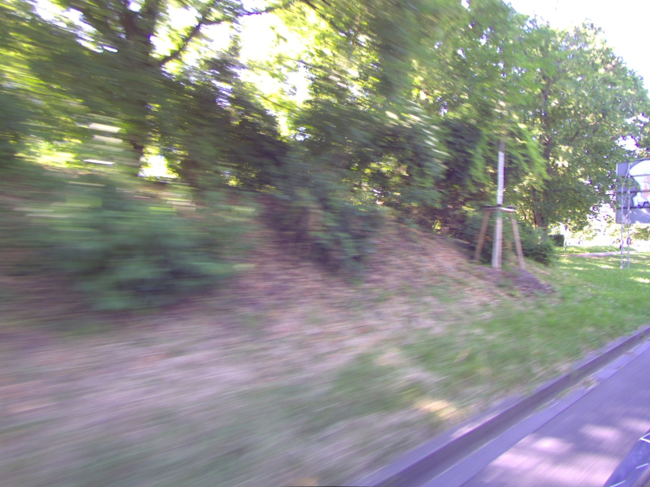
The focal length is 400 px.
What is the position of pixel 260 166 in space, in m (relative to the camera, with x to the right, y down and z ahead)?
(-1.18, -1.36, 7.39)

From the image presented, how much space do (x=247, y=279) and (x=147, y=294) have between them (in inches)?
49.8

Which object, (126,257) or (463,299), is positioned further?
(463,299)

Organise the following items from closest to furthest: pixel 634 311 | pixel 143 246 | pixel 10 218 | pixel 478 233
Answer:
pixel 143 246 < pixel 10 218 < pixel 634 311 < pixel 478 233

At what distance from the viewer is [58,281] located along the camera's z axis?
3.60 m

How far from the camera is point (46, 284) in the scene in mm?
3551

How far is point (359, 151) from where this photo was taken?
8.71m

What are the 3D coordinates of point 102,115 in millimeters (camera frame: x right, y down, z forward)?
(-1922, -1071, 3501)

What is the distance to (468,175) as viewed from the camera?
8784 mm

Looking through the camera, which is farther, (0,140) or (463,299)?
(463,299)

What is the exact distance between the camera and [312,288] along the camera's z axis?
4998 mm

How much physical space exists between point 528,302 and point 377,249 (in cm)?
260

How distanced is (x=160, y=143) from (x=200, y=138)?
0.83 metres

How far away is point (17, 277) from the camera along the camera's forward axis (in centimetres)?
354

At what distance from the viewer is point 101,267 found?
326cm

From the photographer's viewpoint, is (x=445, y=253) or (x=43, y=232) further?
(x=445, y=253)

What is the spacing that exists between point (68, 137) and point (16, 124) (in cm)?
115

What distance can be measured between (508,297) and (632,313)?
235 cm

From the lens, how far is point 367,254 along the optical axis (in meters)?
6.13

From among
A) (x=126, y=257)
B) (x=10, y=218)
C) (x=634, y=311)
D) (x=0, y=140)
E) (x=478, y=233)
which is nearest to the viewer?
(x=126, y=257)

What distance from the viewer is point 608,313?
645 centimetres

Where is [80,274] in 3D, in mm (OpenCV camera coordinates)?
(-2036, 251, 3384)

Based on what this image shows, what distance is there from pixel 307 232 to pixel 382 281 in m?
1.33
